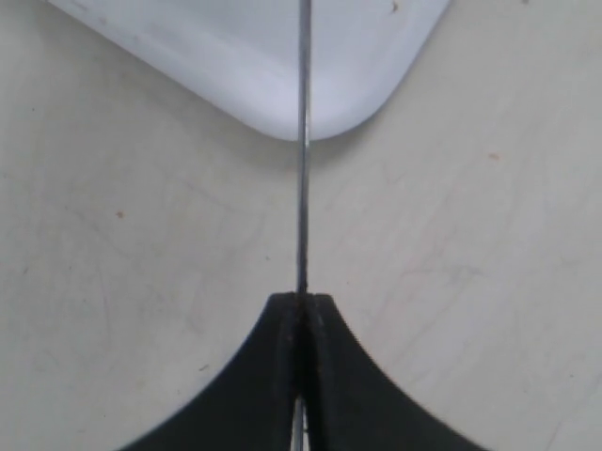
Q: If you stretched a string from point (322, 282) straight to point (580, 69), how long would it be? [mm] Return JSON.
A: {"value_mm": 95}
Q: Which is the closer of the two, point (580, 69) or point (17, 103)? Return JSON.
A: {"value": "point (580, 69)"}
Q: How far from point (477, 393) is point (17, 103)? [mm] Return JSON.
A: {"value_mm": 189}
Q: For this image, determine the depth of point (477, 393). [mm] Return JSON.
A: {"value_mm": 147}
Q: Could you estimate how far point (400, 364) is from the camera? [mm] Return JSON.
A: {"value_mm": 152}
